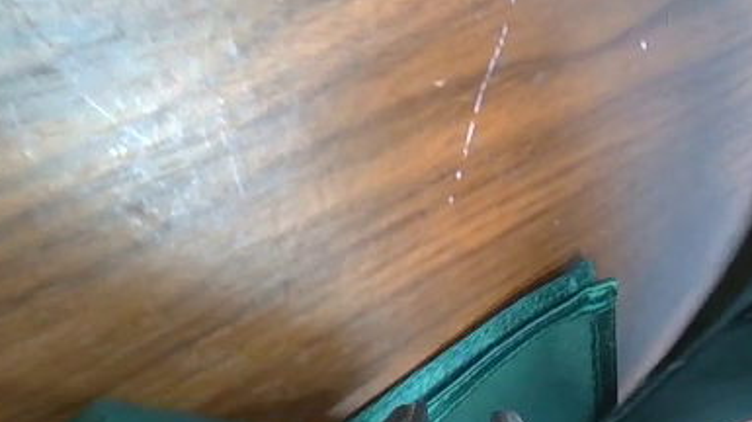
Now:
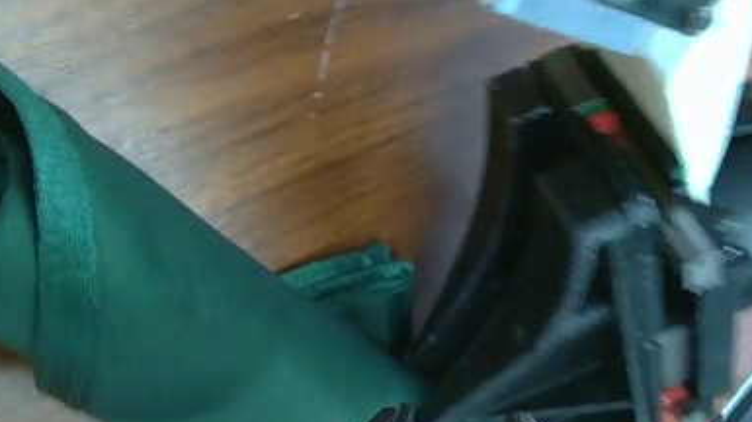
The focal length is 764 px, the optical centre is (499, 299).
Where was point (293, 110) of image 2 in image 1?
[431, 195]
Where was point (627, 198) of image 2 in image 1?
moved
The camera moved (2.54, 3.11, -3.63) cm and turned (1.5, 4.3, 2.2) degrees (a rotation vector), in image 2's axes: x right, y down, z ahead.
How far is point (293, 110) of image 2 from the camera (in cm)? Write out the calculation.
Match in image 1: (431, 195)
Lens distortion: small
Without the rotation = (431, 195) rotated by (-1.5, -4.3, -2.2) degrees = (369, 218)
Parallax in y = 218 - 110 = 108 px
Pixels from centre = 218 - 299 = -81 px
Depth = (focal length * move down - pixels from centre * move ahead) / parallax = (764 * 3.11 - (-81) * (-3.63)) / 108 = (2376.04 - 294.03) / 108 = 2082.01 / 108 = 19.3 cm
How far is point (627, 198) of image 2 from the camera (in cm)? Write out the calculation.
Match in image 1: it moved, so can't triangulate
Depth ~ 15.8 cm
